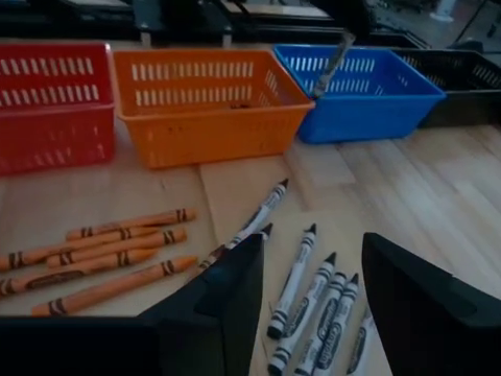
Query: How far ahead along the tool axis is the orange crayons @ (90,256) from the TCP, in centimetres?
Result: I'd say 8.3 centimetres.
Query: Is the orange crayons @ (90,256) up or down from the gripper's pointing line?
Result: In the gripper's frame, the vertical direction toward the orange crayons @ (90,256) is down.
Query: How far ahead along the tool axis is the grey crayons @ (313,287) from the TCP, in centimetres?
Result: I'd say 8.5 centimetres.
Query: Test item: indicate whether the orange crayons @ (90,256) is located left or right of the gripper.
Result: For the orange crayons @ (90,256), it's left.
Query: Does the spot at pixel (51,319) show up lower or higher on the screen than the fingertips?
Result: In the image, the spot at pixel (51,319) appears lower than the fingertips.
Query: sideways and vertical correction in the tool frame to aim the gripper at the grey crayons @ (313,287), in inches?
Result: To line the gripper up with the grey crayons @ (313,287) in its own frame, it should move 0.4 inches right and 3.1 inches down.
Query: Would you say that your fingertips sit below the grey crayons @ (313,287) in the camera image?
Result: No.
